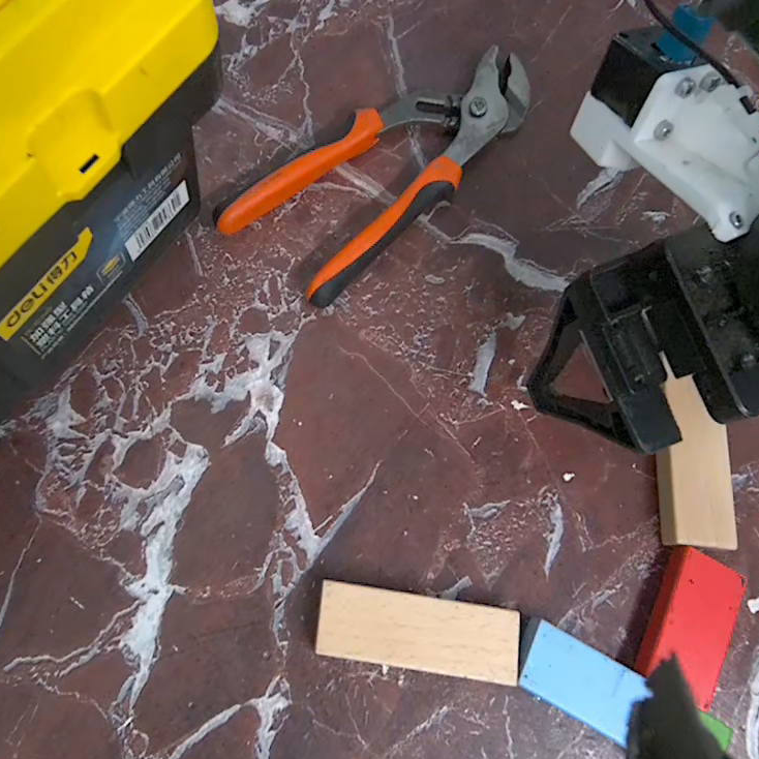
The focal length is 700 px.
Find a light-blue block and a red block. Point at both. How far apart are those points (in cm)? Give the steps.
Light-blue block: at (575, 677), depth: about 30.6 cm
Red block: at (692, 626), depth: about 31.5 cm
Gap across the image: about 5.9 cm
Depth gap = 31.5 - 30.6 = 0.9 cm
Distance = sqrt(gap across the image^2 + depth gap^2) = sqrt(5.9^2 + 0.9^2) = 6.0 cm
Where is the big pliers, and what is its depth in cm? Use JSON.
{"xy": [485, 113], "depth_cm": 39.8}
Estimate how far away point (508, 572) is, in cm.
33.4
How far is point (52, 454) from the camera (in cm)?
34.2
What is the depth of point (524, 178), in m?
0.40
